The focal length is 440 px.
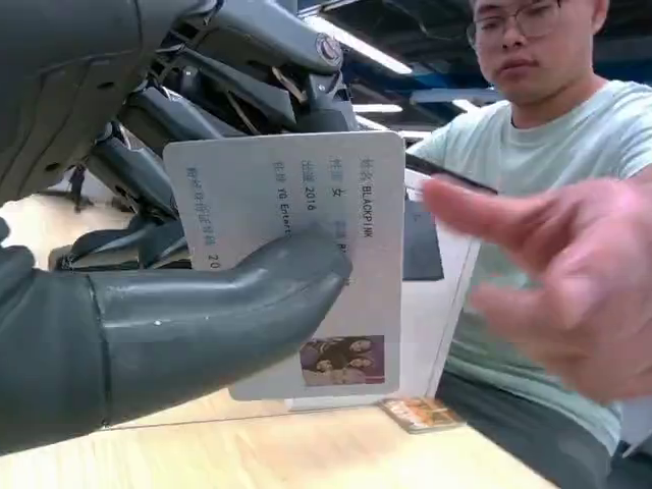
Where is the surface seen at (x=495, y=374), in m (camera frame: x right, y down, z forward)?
(0.272, 0.209, 0.719)

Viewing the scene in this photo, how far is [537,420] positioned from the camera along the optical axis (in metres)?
0.648

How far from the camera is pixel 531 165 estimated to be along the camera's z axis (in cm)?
62.8

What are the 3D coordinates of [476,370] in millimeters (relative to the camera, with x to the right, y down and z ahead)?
(246, 207, 735)

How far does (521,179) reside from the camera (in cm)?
63.5

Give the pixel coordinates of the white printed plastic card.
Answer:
(374, 280)

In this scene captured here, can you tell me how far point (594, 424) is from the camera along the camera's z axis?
657mm

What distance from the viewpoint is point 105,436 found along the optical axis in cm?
31.8

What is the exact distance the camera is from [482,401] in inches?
26.91

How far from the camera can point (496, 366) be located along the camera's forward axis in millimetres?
724

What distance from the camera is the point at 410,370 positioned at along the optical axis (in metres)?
0.500
